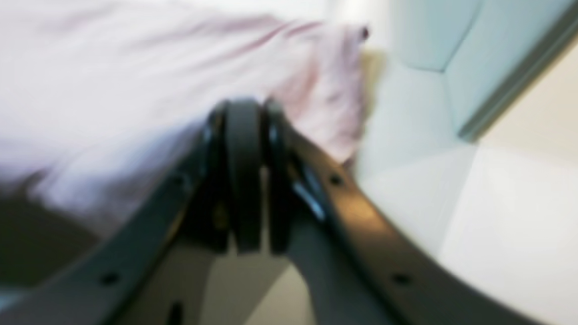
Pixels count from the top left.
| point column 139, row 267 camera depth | 5.9 centimeters. |
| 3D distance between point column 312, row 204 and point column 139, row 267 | 3.8 centimeters. |
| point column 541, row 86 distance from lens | 48.5 centimeters. |
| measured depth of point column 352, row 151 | 38.2 centimeters. |
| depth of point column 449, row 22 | 46.2 centimeters. |
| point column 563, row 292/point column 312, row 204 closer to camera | Point column 312, row 204. |
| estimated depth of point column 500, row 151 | 42.0 centimeters. |
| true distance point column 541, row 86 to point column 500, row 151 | 13.8 centimeters. |
